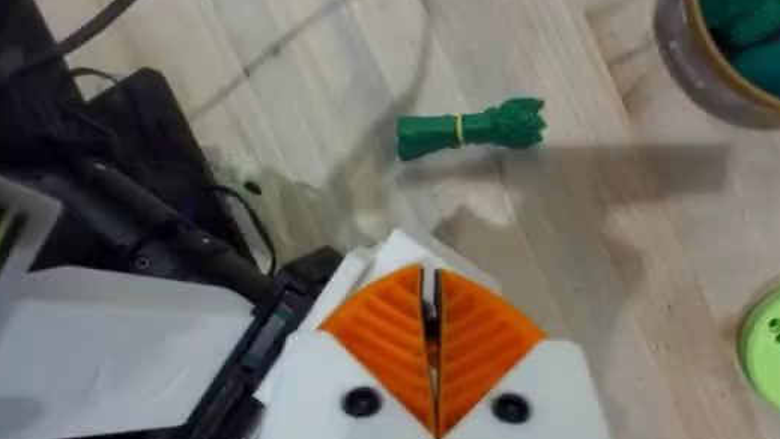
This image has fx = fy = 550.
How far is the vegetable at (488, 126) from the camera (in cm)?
35.3
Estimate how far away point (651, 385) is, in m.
0.383
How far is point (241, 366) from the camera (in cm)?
21.3
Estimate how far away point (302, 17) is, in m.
0.389
